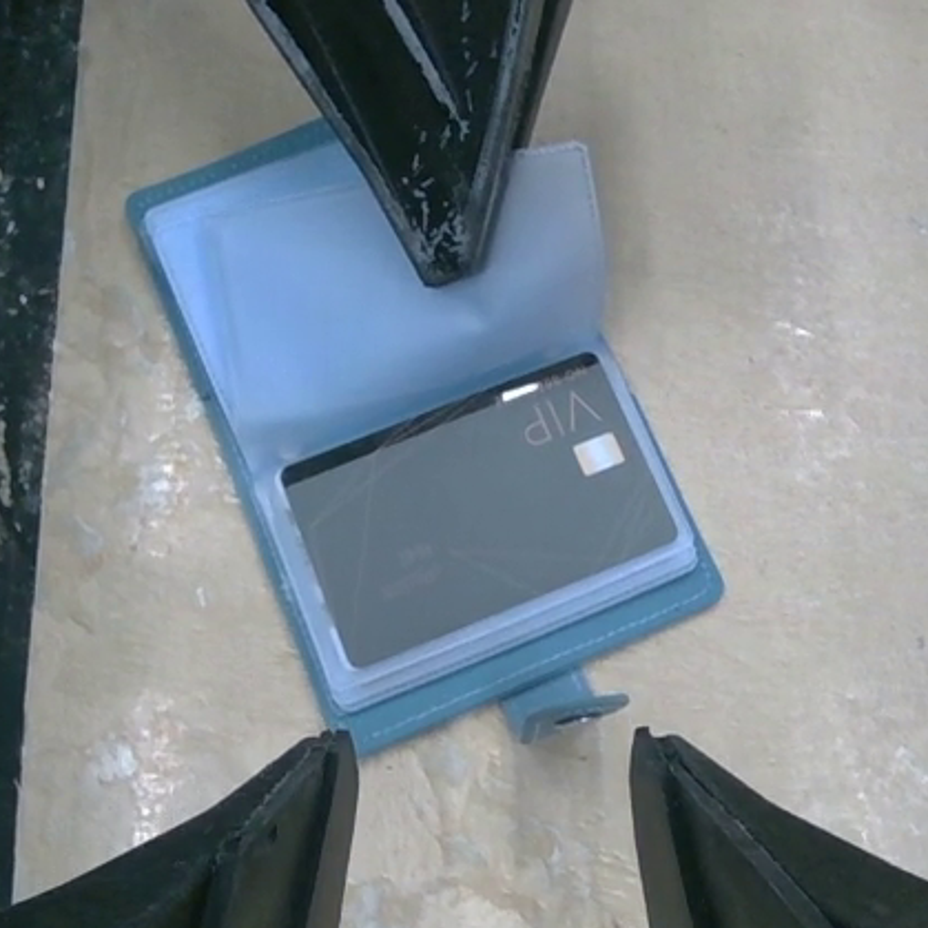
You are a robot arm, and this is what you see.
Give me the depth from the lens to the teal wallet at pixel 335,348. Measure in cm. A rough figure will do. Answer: 24 cm
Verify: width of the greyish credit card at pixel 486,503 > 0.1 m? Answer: no
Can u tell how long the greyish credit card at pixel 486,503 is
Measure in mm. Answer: 86 mm
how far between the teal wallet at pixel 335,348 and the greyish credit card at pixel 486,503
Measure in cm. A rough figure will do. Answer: 5 cm
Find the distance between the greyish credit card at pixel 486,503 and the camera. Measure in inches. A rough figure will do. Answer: 9 in
